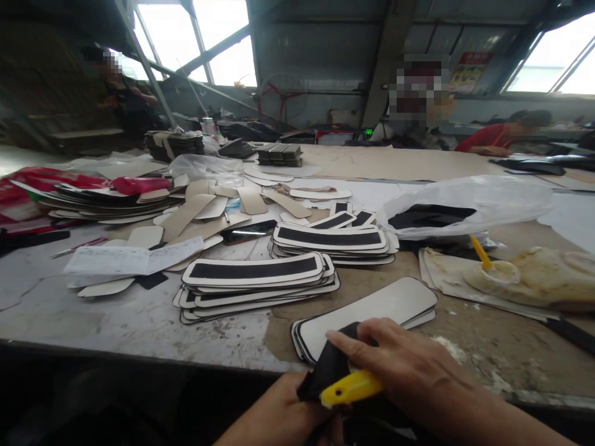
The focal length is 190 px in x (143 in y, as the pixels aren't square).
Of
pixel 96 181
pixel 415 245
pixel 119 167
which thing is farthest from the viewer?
pixel 119 167

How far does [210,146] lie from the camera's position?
4.010ft

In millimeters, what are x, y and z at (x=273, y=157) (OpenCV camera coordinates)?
(-131, -492, 1111)

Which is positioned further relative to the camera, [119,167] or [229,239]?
[119,167]

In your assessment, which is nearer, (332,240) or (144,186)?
(332,240)

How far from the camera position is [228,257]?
48.5 cm

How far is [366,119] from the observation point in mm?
3464

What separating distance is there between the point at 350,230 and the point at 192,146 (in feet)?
3.71

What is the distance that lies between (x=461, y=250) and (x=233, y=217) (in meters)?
0.66

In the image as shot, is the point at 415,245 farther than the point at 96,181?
No

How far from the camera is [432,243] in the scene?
0.49 m

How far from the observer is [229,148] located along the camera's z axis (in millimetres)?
1314

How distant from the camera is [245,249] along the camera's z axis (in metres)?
0.51

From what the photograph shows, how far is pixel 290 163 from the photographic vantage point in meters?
1.13

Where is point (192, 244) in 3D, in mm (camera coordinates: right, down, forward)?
(-259, 73, 498)

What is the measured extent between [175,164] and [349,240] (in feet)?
3.21

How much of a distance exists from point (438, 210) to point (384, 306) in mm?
444

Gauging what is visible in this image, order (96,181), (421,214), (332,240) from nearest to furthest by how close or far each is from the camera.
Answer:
(332,240)
(421,214)
(96,181)

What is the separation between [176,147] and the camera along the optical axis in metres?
1.11

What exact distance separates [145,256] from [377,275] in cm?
53.3

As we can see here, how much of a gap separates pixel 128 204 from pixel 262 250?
48.2cm

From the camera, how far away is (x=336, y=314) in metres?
0.32

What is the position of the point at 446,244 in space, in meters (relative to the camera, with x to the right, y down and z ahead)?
(0.385, 0.076, 0.480)
